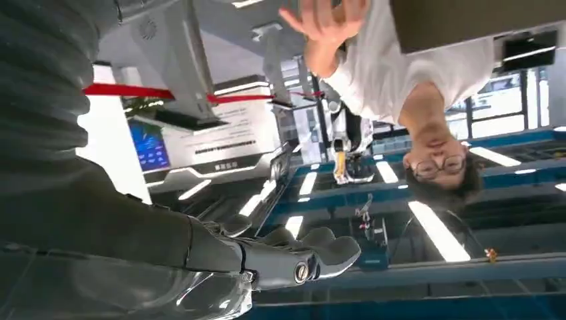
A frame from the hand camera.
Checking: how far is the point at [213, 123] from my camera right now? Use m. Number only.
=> 1.47
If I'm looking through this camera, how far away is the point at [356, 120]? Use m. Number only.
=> 2.09
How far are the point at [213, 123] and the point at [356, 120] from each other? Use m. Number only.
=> 1.09
